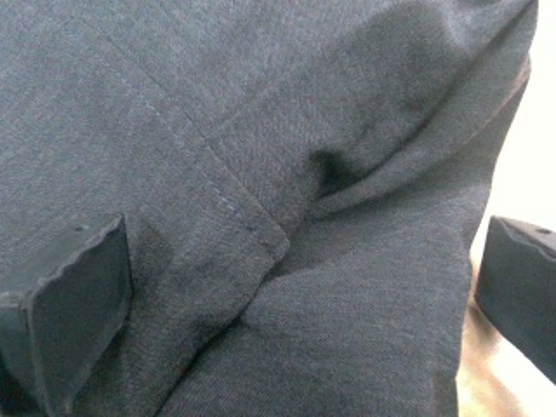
Between the dark folded cloth at (251, 174) and pixel (152, 46), what's the distance (centimetres)?

Somewhere around 5.3 centimetres.

Between pixel (84, 214) and pixel (518, 306), what's the distance (centimetres)?

Somewhere around 10.7 centimetres.

Between pixel (364, 282) and pixel (164, 226), what's the distance (centimetres)?

Somewhere around 5.1 centimetres.

Between pixel (32, 219) and pixel (322, 37), what's the distance (centimetres)?

Somewhere around 9.3 centimetres.

camera to the dark folded cloth at (251, 174) distance pls
(Unit: centimetres)

About 9.5 centimetres from the camera.

What's the range from the camera to pixel (152, 46) (centimetres)?

About 11.1 centimetres.

Check whether the distance from the camera to pixel (364, 282) exceeds 16 centimetres.

no

What's the depth to pixel (32, 219) (centimetres)?

Estimated at 10.1 centimetres.

